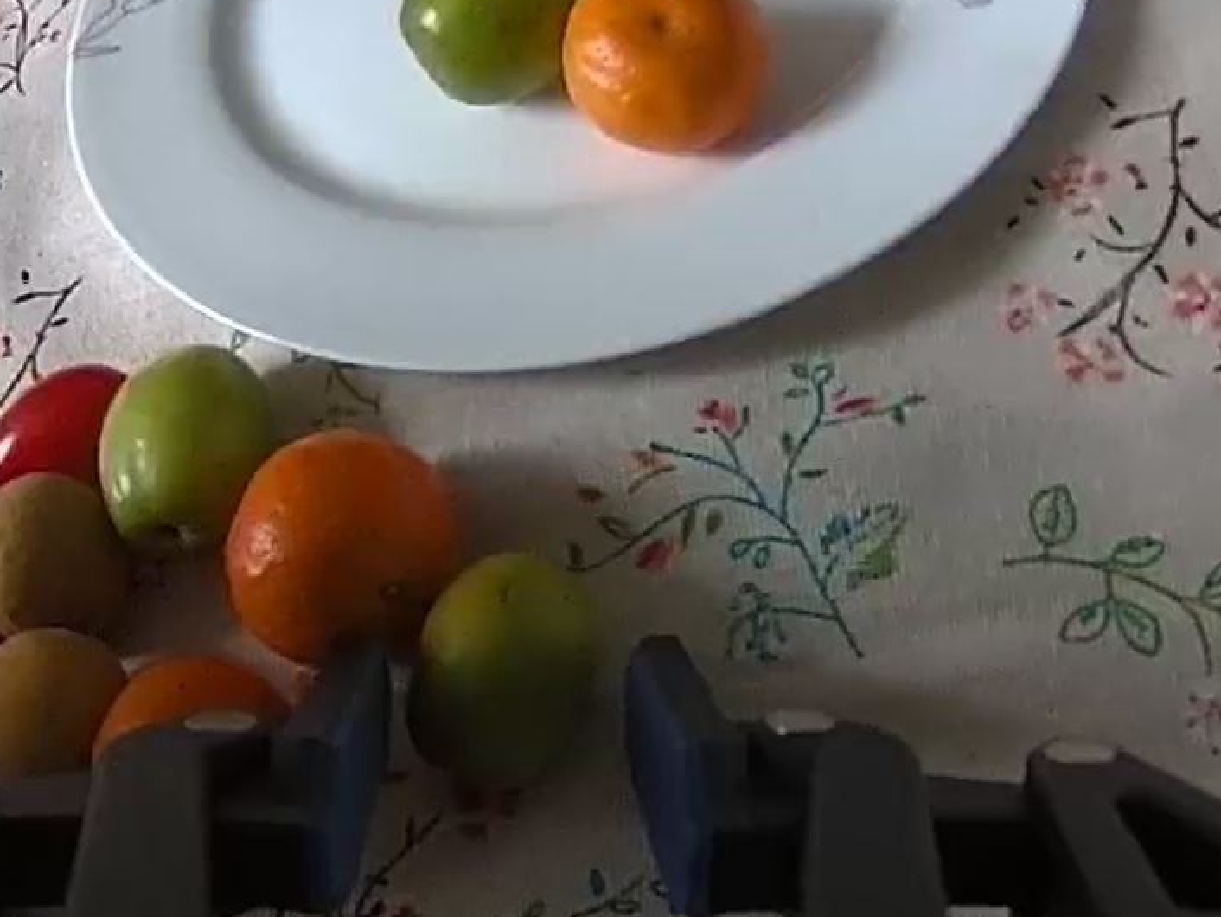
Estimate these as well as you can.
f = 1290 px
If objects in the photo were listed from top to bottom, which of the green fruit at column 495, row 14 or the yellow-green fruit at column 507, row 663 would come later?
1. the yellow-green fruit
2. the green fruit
1
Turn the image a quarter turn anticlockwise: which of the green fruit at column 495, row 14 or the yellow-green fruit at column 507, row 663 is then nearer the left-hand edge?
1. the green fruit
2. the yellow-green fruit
1
